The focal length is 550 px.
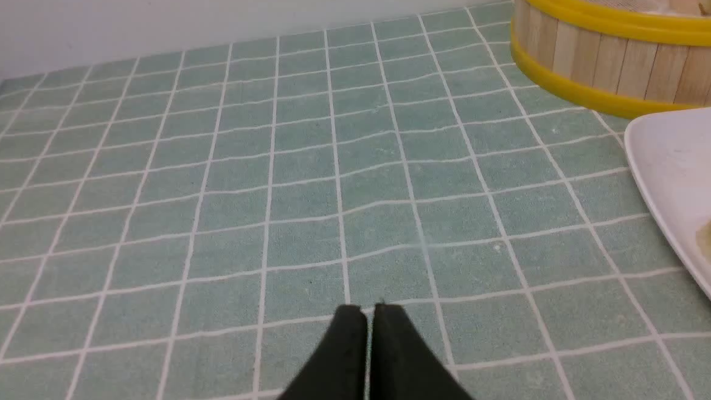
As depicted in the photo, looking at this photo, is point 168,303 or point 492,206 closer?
point 168,303

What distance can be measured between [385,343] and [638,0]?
442 millimetres

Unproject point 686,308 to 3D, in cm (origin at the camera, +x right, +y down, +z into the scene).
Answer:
(16.0, 5.2, 26.5)

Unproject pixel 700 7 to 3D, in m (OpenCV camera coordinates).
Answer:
(0.268, -0.150, 0.429)

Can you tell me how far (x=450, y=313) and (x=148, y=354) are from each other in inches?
6.22

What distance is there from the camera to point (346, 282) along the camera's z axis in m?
0.305

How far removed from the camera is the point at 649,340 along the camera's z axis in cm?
25.5

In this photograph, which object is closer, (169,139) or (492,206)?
(492,206)

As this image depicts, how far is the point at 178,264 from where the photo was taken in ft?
1.093

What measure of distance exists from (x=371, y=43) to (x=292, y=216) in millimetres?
241

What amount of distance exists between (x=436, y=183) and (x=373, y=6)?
26.7 centimetres

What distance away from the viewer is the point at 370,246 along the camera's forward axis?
1.061 feet

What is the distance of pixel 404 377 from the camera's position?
0.084m

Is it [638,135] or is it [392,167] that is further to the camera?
[392,167]

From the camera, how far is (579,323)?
0.267 m

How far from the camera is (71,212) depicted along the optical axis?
1.262 feet

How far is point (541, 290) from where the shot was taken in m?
0.284
